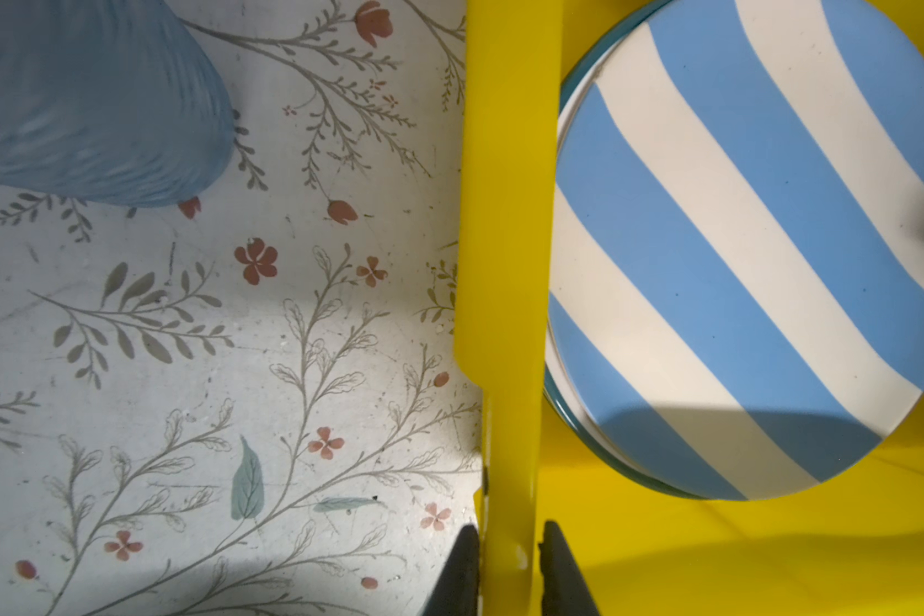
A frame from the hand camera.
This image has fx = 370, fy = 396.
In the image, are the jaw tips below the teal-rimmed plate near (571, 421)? Yes.
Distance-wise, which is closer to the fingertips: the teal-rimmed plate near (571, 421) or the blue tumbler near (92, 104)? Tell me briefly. The closer one is the teal-rimmed plate.
